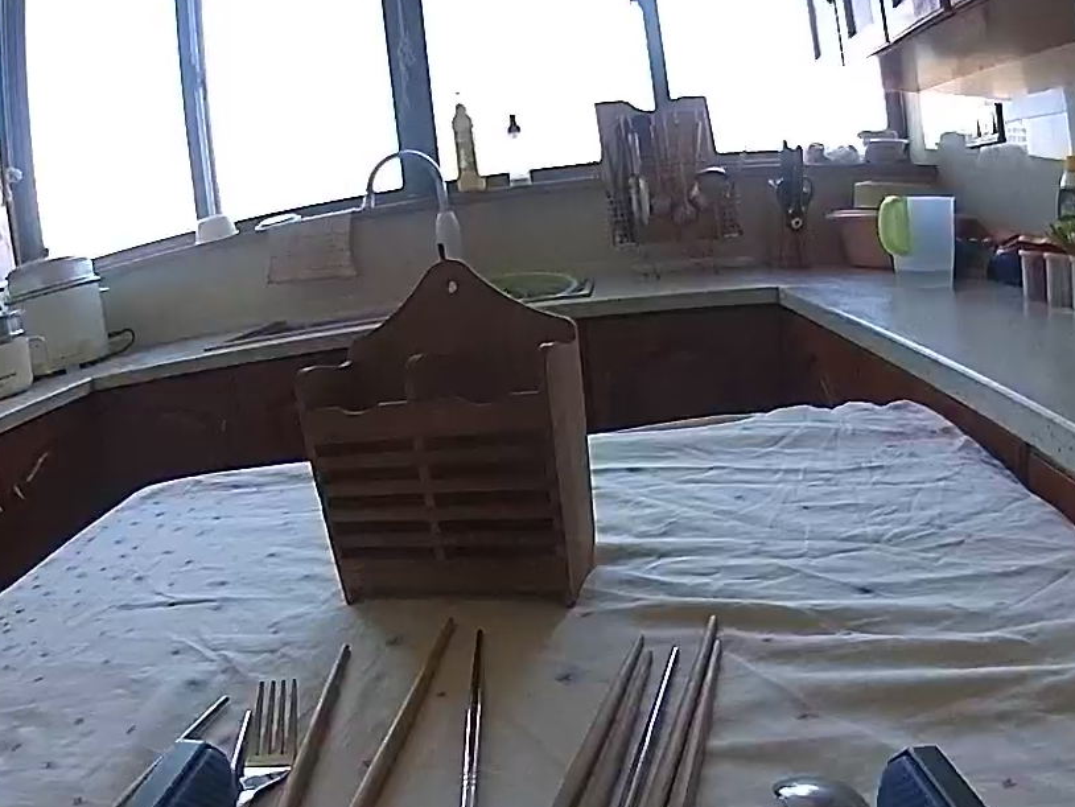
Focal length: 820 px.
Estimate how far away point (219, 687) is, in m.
0.38
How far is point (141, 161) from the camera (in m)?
2.07
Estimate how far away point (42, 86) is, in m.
1.98
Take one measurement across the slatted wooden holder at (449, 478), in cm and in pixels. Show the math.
Actual size: about 19.3 cm
Edge pixels: (431, 265), (455, 596)
Size in pixels = sqrt((455 - 431)^2 + (596 - 265)^2) = 332 px
